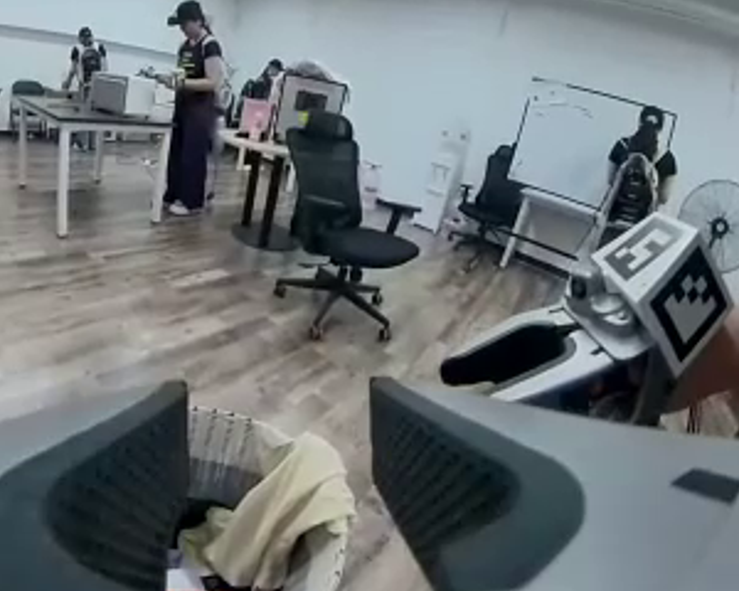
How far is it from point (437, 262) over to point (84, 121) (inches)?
112.8 inches

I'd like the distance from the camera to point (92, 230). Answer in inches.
75.6 inches

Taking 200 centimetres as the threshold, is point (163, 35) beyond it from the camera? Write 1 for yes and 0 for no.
1

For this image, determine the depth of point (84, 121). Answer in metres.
1.494 metres

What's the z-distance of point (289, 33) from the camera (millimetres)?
4381 millimetres

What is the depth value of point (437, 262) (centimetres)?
328.8 centimetres

